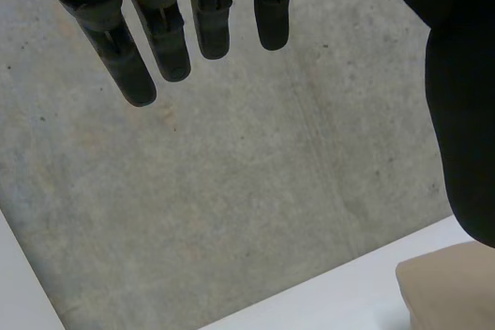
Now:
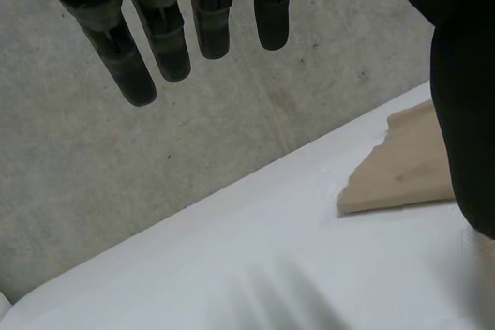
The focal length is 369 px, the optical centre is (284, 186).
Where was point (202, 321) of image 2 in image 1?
out of view
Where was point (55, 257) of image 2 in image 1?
out of view
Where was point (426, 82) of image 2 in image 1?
hidden
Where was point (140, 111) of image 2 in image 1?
[227, 212]
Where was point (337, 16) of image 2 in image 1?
[413, 134]
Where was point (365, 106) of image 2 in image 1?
[433, 216]
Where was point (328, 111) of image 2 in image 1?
[398, 219]
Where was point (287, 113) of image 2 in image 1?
[359, 220]
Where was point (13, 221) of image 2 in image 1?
[106, 304]
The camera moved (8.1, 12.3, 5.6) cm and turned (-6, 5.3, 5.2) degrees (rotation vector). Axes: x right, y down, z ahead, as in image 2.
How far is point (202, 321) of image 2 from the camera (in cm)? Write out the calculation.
Same point in image 1: out of view, so can't triangulate
Depth by eye ≈ 33.1 cm
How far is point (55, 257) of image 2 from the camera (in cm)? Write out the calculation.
Same point in image 1: out of view, so can't triangulate
Depth by eye ≈ 65.4 cm
